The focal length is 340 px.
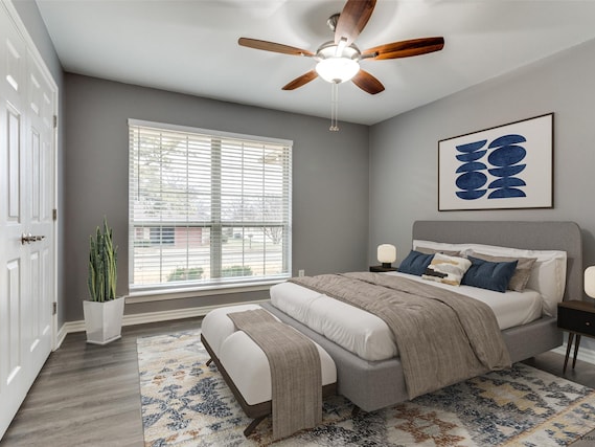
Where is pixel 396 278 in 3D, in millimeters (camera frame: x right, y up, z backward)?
(929, -517, -3138)

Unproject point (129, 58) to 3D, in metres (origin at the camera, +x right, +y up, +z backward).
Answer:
(-1.58, 1.55, -3.18)

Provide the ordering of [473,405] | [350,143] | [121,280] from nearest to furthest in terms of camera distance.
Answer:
[473,405], [121,280], [350,143]

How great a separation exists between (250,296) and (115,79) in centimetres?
297

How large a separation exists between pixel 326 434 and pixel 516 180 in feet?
9.77

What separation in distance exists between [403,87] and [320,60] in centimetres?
170

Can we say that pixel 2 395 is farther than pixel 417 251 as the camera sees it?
No

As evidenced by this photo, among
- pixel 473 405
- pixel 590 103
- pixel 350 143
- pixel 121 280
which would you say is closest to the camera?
pixel 473 405

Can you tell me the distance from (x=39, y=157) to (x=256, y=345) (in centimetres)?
217

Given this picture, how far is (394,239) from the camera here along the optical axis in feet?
16.0

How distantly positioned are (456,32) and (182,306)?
390 centimetres

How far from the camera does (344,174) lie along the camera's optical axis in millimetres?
5152

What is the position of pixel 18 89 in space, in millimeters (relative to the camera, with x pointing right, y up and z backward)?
(-1671, 802, -2039)

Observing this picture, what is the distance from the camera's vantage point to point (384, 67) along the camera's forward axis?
3317 millimetres

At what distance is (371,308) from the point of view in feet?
7.37

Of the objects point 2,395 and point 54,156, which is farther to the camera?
point 54,156

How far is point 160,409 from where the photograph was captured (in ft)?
6.92

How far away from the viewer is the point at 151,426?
1.94 metres

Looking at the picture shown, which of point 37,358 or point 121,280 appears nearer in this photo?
point 37,358

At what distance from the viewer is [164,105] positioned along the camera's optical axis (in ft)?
13.0

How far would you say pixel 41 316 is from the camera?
2.60 m

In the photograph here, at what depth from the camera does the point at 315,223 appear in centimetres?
494

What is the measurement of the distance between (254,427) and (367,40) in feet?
9.51
